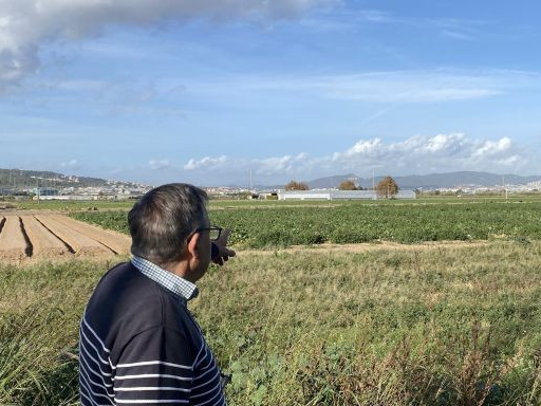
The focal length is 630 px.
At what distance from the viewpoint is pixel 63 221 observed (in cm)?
5082

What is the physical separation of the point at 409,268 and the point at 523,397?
1219 centimetres

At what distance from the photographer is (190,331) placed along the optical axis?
1875 millimetres

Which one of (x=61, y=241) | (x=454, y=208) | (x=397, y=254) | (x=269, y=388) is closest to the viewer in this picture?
(x=269, y=388)

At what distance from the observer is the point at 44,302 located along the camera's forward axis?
7050 mm

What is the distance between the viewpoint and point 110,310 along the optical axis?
190 cm

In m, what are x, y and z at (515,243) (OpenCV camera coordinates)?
(9.05, 1.51, 23.23)

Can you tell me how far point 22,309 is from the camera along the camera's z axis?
6.01m

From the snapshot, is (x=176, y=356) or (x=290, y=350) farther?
(x=290, y=350)

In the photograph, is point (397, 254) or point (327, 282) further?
point (397, 254)

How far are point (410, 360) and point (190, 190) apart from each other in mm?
2992

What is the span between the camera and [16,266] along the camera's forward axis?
16025 mm

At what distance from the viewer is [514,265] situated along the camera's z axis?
16130 millimetres

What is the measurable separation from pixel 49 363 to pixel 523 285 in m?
11.2

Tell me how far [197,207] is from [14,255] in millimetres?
21268

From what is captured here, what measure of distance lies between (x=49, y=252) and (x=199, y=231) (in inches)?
889

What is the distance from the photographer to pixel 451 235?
89.7 feet

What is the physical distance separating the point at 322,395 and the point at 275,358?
58 cm

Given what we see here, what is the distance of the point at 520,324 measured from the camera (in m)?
9.22

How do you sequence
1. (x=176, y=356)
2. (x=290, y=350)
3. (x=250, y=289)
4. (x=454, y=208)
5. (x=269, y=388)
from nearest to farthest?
(x=176, y=356) → (x=269, y=388) → (x=290, y=350) → (x=250, y=289) → (x=454, y=208)

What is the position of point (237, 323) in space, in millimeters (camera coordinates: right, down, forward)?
(-468, 1686, 8811)

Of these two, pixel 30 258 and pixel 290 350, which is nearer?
pixel 290 350

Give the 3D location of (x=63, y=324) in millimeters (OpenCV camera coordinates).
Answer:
(-2112, 1237, 6403)
